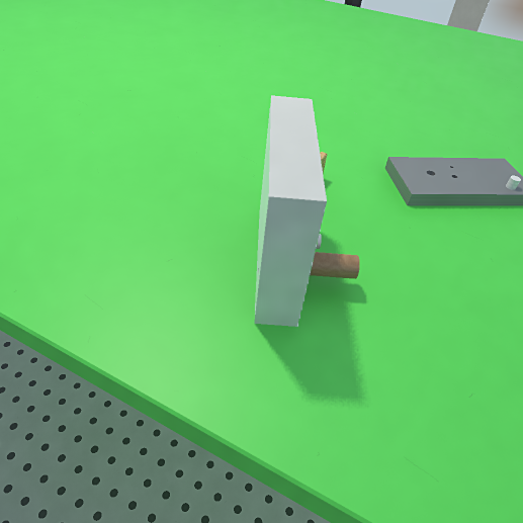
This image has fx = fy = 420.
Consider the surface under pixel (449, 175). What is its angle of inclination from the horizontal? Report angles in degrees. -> 2°.
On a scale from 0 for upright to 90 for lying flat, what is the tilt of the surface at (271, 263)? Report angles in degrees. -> 0°.
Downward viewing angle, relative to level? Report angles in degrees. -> 44°.
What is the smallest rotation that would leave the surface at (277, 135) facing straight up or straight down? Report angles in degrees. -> 0°.
